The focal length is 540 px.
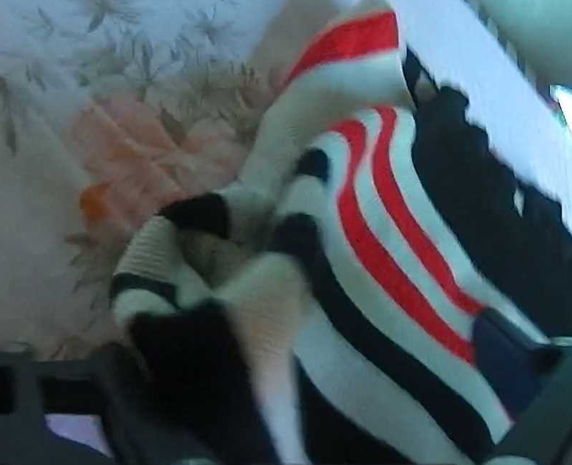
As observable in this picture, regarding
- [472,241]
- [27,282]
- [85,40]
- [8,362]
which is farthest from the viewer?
[472,241]

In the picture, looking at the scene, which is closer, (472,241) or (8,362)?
(8,362)

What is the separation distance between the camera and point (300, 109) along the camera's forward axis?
19.8 centimetres

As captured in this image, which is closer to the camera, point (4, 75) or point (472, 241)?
point (4, 75)

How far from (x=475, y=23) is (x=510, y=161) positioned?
17.7cm

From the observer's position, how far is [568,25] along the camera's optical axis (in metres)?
1.55

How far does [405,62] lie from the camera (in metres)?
0.27

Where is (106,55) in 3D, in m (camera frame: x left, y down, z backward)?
(0.060, -0.056, -0.162)

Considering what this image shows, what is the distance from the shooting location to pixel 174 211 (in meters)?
0.14

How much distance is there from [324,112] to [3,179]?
12.4 cm

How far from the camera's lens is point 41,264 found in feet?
0.40

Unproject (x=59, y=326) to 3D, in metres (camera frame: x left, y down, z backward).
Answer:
(0.054, 0.023, -0.117)

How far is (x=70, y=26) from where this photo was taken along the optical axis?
155 mm

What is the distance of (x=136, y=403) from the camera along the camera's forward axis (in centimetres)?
8.0

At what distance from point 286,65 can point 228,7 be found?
1.43 inches

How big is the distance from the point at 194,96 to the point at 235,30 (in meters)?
0.05

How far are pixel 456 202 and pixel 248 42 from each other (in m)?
0.12

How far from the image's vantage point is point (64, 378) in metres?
0.09

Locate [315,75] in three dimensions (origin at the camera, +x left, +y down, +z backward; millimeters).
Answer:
(-11, -63, -208)

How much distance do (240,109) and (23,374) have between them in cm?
13.4

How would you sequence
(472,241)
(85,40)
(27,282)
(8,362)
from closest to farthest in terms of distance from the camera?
(8,362), (27,282), (85,40), (472,241)

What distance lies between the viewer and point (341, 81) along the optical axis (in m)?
0.21
